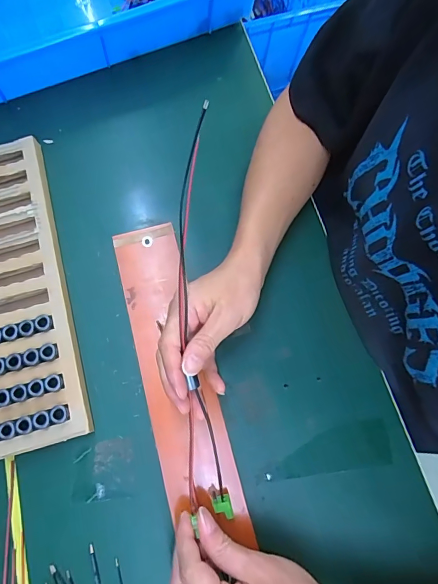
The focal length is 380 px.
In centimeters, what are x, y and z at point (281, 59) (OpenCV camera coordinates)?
(15.8, -62.9, 104.3)

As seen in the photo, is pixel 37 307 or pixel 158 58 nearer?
pixel 37 307

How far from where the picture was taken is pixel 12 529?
0.360m

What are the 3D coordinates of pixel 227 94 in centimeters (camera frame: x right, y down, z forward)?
(0.6, -27.0, 51.8)

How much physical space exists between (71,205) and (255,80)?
0.304 meters

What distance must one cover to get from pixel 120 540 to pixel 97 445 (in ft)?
0.295

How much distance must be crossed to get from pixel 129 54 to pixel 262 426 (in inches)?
19.74

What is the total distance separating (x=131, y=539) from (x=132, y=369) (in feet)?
0.529

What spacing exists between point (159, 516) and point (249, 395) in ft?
0.489

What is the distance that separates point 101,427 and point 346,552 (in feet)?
0.858

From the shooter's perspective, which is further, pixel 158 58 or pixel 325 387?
pixel 158 58

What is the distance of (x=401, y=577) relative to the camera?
1.240 feet

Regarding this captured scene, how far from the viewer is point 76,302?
0.414m

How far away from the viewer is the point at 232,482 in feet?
1.258

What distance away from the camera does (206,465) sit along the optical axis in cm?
38.0

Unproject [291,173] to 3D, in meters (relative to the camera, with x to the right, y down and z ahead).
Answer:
(0.072, -0.125, 0.412)

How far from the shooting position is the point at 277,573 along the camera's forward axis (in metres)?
0.307

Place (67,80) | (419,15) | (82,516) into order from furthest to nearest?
(67,80) → (82,516) → (419,15)

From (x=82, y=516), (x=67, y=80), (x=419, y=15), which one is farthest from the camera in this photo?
(x=67, y=80)

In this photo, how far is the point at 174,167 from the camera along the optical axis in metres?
0.489

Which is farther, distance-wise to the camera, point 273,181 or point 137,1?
point 137,1

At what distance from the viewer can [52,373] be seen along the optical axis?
1.241 ft

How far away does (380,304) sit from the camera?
397 millimetres
